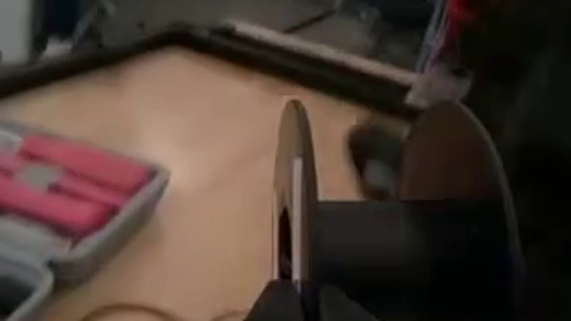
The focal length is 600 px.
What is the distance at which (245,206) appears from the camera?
42.1 centimetres

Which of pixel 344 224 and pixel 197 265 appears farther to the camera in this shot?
pixel 197 265

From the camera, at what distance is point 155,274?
0.33m

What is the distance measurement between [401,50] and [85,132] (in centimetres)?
279.7

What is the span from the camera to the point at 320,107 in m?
0.63

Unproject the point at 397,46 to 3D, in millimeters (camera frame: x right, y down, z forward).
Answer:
(573, -582, 3168)

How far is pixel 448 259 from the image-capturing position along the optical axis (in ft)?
0.43

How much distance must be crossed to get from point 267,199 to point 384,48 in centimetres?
285.4

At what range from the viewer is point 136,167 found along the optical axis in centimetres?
38.5

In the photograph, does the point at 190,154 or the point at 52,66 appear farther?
the point at 52,66

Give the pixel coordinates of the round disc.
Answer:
[291, 206]

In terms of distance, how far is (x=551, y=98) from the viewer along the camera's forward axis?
187mm

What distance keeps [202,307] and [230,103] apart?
30.9 centimetres

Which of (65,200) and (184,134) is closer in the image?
(65,200)

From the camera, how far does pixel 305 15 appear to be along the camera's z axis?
383.8 cm

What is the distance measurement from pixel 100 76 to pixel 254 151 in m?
0.20

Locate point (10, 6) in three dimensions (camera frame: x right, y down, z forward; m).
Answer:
(-1.180, -0.657, 2.543)

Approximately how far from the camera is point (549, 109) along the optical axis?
186 mm
